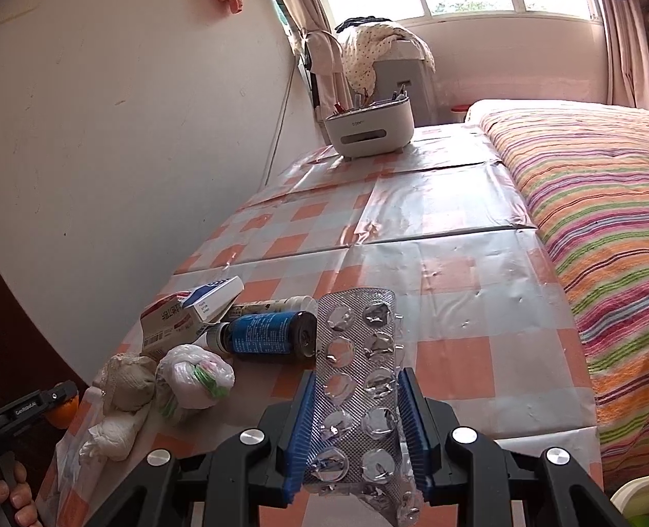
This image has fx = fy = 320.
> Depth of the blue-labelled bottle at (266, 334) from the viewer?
Its depth is about 23.9 cm.
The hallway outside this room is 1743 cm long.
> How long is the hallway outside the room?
The hallway is 1743 cm long.
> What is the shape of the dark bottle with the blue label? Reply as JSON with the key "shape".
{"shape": "cylindrical"}
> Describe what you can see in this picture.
A gripper holds a silver blister pack over a table with a checked plastic cover, where a small box, a dark bottle and crumpled bags lie, with a white container farther back and a striped bed alongside.
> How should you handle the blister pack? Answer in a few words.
Grip gently, avoid torn foil edges.
